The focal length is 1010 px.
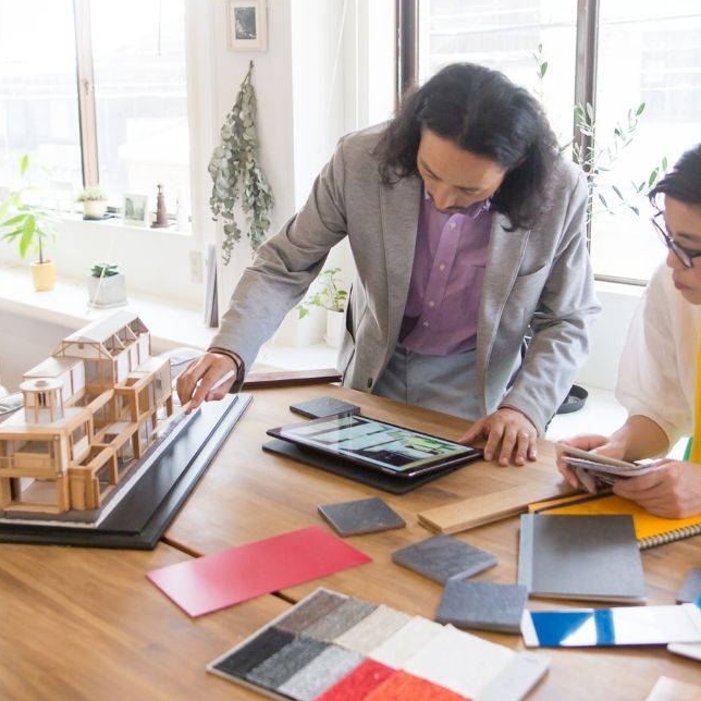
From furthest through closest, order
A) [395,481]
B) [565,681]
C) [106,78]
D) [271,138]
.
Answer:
[106,78], [271,138], [395,481], [565,681]

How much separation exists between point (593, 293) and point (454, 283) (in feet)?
0.93

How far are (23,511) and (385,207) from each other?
3.13 feet

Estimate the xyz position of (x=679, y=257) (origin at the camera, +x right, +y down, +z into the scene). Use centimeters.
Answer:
(53, -15, 166)

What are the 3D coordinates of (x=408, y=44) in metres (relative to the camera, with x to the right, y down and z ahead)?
(0.22, -1.14, 3.73)

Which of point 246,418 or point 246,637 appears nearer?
point 246,637

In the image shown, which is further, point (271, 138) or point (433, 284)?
point (271, 138)

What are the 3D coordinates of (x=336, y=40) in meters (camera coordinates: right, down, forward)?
(-0.05, -1.14, 3.69)

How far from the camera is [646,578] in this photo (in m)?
1.31

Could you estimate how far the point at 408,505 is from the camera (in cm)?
153

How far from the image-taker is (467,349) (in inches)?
83.8

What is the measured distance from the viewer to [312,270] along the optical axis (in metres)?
2.18

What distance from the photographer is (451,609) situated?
121 centimetres

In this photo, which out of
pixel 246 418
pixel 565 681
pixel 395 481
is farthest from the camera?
pixel 246 418

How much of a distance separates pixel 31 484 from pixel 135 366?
0.96 feet

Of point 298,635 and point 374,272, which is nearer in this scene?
point 298,635

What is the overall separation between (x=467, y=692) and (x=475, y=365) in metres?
1.11

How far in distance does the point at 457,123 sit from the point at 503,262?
0.33m

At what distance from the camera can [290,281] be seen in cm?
212

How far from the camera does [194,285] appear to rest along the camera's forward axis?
4.43 metres

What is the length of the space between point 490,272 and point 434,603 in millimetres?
869

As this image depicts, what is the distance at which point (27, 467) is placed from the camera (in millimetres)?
1411

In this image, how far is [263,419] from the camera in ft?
6.31
